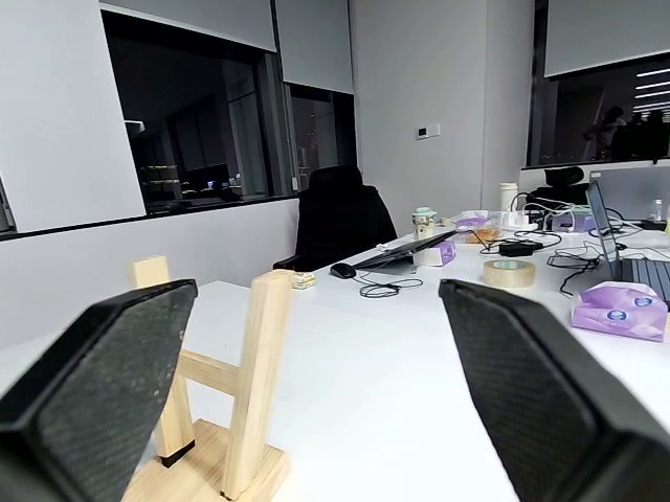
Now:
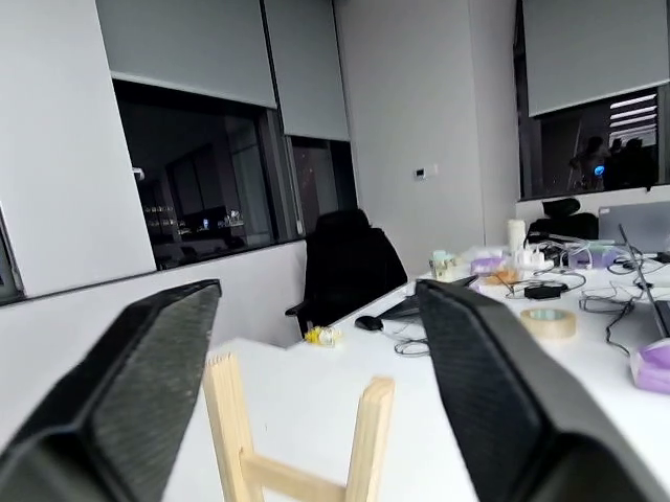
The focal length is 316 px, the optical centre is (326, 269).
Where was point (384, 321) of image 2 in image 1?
[358, 270]
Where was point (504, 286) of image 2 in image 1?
[481, 244]
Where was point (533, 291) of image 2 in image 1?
[507, 248]
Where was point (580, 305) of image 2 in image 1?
[548, 261]
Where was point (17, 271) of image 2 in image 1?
[8, 207]
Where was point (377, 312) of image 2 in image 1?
[354, 261]
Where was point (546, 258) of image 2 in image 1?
[531, 221]
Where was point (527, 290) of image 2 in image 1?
[501, 247]
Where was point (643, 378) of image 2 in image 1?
[578, 316]
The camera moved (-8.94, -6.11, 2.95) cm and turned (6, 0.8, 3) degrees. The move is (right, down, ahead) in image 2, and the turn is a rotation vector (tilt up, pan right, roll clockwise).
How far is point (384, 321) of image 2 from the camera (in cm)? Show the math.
Match in image 1: (358, 270)
Lens distortion: small
Without the rotation = (358, 270) rotated by (-6, -0.8, -3) degrees = (355, 302)
Shift in x = 355 - 384 = -29 px
Pixels from centre = 355 - 326 = 29 px
Depth = (focal length · move right - pixels from centre · move ahead) / shift = (316 · (-8.94) - 29 · 2.95) / (-29) = (-2825.04 - 85.55) / (-29) = -2910.59 / (-29) = 100.4 cm
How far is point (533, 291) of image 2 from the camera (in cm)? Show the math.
Match in image 1: (507, 248)
Lens distortion: small
Without the rotation = (507, 248) rotated by (-6, -0.8, -3) degrees = (500, 272)
Shift in x = 500 - 533 = -33 px
Pixels from centre = 500 - 326 = 174 px
Depth = (focal length · move right - pixels from centre · move ahead) / shift = (316 · (-8.94) - 174 · 2.95) / (-33) = (-2825.04 - 513.3) / (-33) = -3338.34 / (-33) = 101.2 cm
